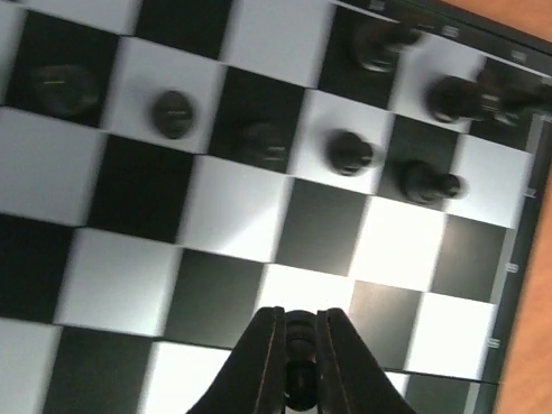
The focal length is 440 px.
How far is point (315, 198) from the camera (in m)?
0.16
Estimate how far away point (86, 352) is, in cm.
14.2
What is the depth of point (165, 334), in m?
0.15
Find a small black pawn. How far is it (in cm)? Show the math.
Pixel: (171, 112)
Endpoints: (172, 91), (172, 138)
Size in the image = 138 − 91 = 47 px
Real size ≈ 1.5 cm
Distance = focal length × real size ÷ size in the image = 440 × 1.5 ÷ 47 = 14.0 cm
